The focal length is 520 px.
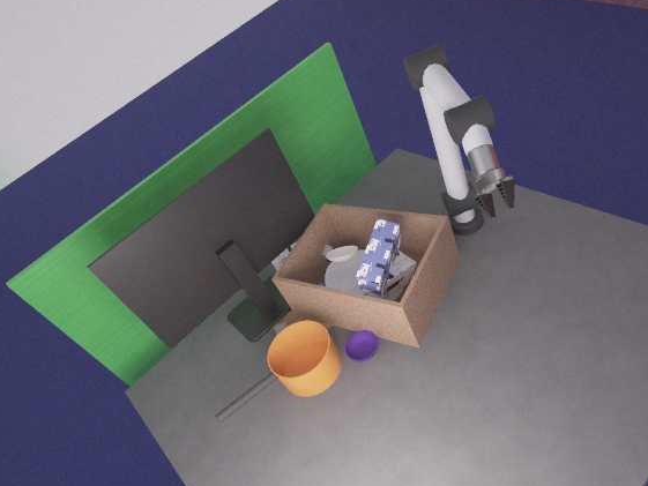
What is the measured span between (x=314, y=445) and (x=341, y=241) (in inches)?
25.42

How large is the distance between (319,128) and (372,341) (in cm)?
88.8

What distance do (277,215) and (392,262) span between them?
370 millimetres

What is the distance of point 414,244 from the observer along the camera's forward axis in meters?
1.468

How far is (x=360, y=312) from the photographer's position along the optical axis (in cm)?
129.6

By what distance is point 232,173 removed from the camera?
1347 millimetres

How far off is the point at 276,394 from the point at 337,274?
0.371m

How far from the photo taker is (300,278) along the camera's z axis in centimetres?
149.4

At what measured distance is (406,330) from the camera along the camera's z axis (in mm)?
1252

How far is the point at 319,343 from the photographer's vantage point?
4.624ft

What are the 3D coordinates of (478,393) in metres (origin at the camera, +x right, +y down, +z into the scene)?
(0.348, 0.338, 1.148)

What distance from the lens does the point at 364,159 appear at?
210.0 centimetres

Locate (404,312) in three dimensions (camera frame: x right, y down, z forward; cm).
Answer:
(18.7, 16.0, 119.0)

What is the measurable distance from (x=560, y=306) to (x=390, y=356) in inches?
16.88

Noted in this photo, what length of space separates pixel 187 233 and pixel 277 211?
0.269 meters

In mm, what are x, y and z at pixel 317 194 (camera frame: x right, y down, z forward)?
(-26, -188, 2007)

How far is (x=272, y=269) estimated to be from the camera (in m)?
1.704

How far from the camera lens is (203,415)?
4.571ft
